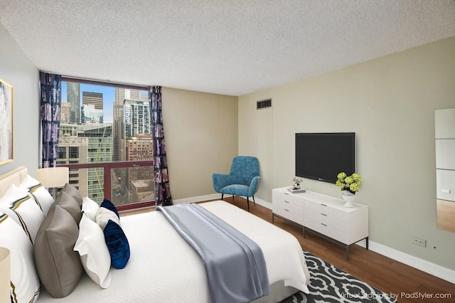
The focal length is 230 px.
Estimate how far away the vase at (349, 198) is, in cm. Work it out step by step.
Opposite edges: (348, 190), (348, 207)
Actual size ≈ 22.1 cm
Size in pixels = 207 - 190 = 17 px
Depth = focal length * actual size / size in pixels = 230 * 22.1 / 17 = 299.0 cm
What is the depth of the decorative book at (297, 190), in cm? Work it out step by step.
Opposite edges: (287, 189), (305, 192)
Actual size ≈ 30.3 cm
Size in pixels = sqrt((305 - 287)^2 + (192 - 189)^2) = 18 px
Depth = focal length * actual size / size in pixels = 230 * 30.3 / 18 = 387.2 cm
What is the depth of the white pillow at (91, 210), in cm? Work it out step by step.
Opposite edges: (84, 197), (95, 221)
Actual size ≈ 24.2 cm
Size in pixels = sqrt((95 - 84)^2 + (221 - 197)^2) = 26 px
Depth = focal length * actual size / size in pixels = 230 * 24.2 / 26 = 214.1 cm
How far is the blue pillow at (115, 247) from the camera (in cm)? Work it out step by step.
Opposite edges: (110, 220), (123, 268)
Actual size ≈ 36.0 cm
Size in pixels = sqrt((123 - 110)^2 + (268 - 220)^2) = 50 px
Depth = focal length * actual size / size in pixels = 230 * 36.0 / 50 = 165.6 cm
